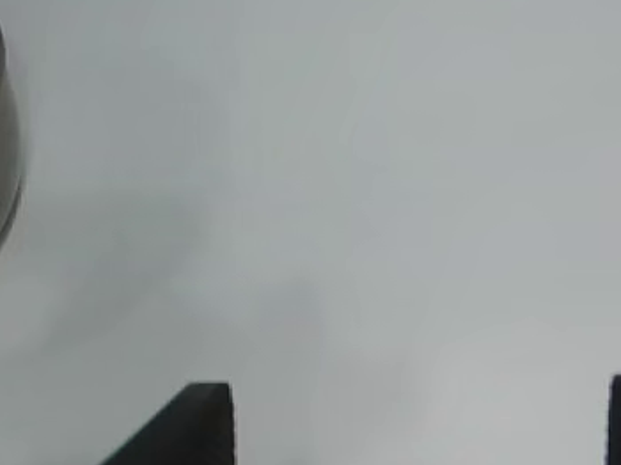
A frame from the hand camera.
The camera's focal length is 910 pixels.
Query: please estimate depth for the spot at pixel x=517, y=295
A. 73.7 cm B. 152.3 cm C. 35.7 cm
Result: C
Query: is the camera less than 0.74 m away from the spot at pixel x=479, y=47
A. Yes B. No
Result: A
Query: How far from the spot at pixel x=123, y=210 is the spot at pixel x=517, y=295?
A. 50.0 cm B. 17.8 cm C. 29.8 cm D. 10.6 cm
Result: B
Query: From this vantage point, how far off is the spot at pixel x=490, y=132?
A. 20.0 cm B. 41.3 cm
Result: B
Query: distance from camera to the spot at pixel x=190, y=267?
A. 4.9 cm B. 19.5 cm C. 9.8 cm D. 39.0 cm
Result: D
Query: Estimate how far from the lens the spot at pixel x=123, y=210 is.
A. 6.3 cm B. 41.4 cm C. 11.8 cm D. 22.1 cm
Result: B
